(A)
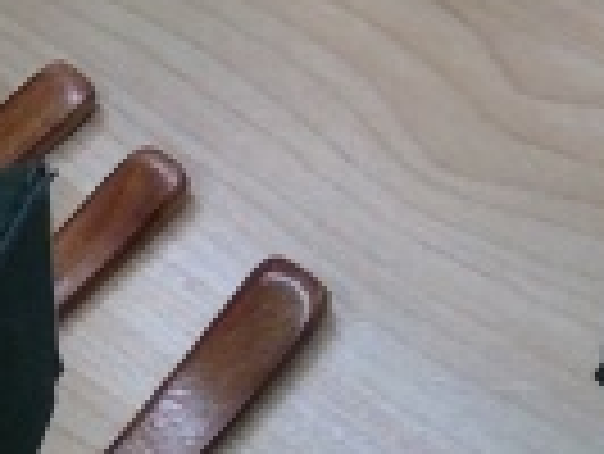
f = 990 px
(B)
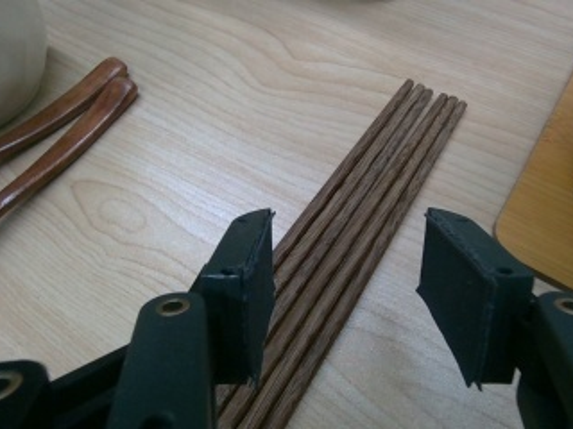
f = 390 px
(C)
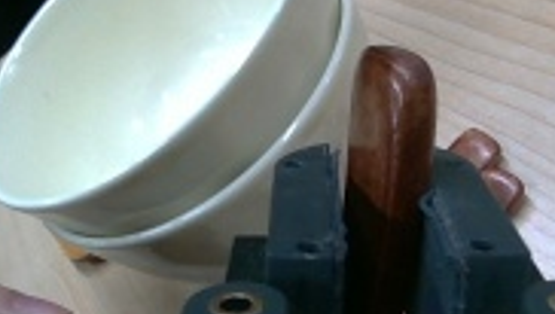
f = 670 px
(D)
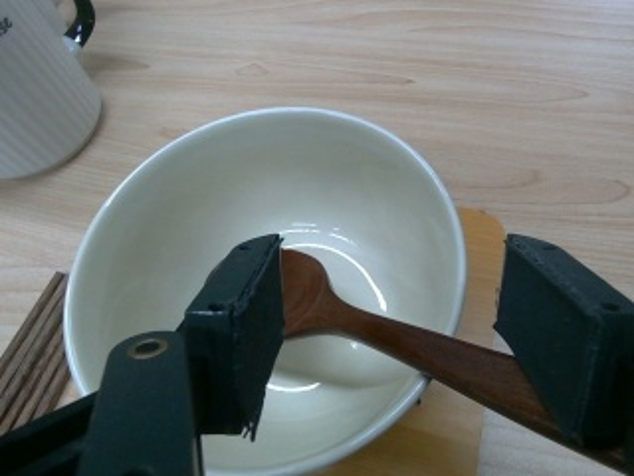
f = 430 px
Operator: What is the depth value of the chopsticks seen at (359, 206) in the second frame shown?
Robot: 0.161 m.
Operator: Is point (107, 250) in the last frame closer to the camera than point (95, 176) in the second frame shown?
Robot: Yes.
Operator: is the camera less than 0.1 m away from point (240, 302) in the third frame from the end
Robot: Yes.
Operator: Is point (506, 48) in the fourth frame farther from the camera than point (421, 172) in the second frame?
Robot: Yes.
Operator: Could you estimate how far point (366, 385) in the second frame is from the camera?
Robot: 0.131 m.
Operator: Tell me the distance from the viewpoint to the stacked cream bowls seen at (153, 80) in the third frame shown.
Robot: 0.249 m.
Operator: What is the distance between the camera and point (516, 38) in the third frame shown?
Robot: 0.232 m.
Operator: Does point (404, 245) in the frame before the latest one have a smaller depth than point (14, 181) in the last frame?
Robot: Yes.
